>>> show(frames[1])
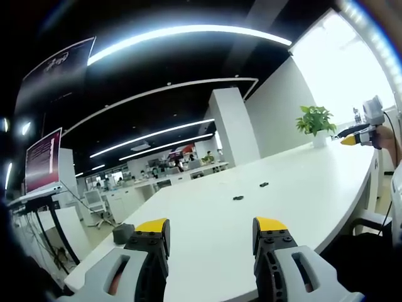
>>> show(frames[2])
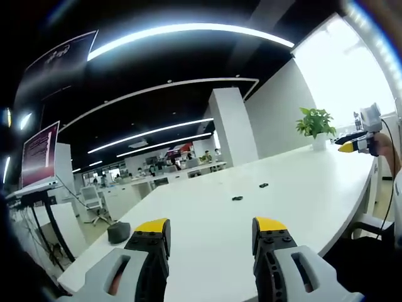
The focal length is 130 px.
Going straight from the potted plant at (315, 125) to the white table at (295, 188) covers 83.9 cm.
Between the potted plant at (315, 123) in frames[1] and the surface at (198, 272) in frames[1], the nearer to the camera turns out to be the surface at (198, 272) in frames[1].
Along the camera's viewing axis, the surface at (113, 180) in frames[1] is 419.5 cm out.
